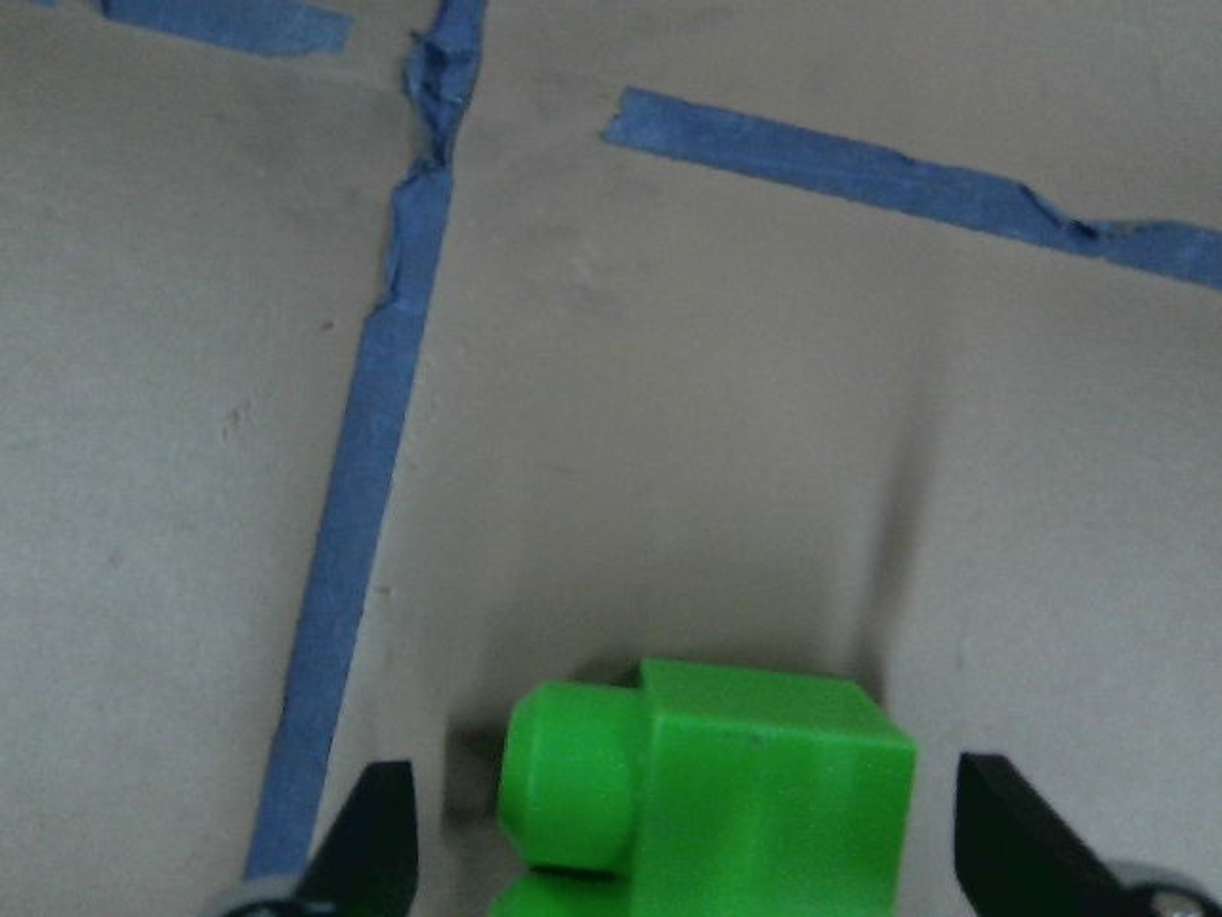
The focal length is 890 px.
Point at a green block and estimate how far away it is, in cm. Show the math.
Pixel: (711, 791)
Opposite edges: (501, 789), (909, 789)
Size in the image = 909 − 501 = 408 px
True size ≈ 5.9 cm
Depth = focal length × true size / size in the image = 890 × 5.9 / 408 = 12.9 cm
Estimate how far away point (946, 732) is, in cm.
15.9
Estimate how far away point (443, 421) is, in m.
0.152
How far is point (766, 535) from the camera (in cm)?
15.6
